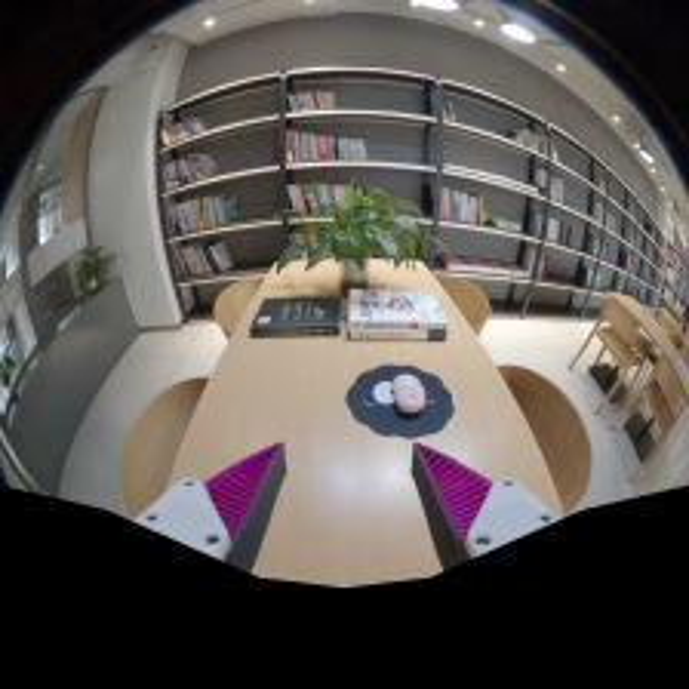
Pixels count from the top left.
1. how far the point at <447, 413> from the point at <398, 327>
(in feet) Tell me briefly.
About 0.9 feet.
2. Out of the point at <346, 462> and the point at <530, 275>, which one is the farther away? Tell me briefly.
Farther: the point at <530, 275>
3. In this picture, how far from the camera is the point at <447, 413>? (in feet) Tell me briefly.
Around 1.6 feet.
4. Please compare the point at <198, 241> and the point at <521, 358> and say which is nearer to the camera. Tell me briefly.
The point at <521, 358> is the nearer one.
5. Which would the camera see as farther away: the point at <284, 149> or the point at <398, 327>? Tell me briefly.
That's the point at <284, 149>.
